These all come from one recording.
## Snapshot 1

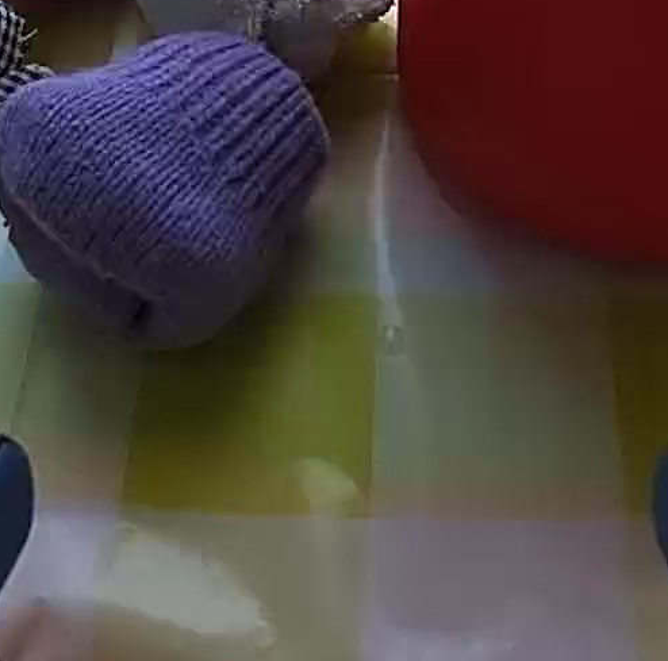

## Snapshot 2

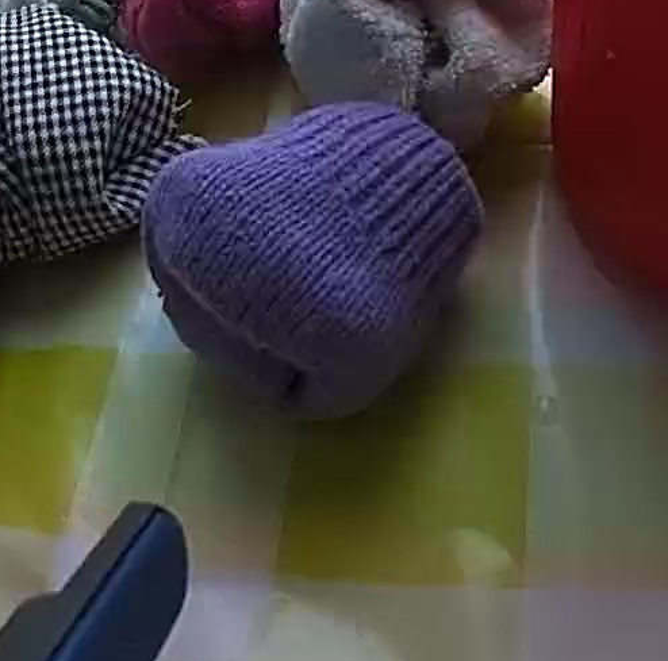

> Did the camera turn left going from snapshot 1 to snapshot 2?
Yes
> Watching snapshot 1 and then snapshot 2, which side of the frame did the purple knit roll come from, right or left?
Left
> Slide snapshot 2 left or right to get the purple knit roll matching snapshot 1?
Left
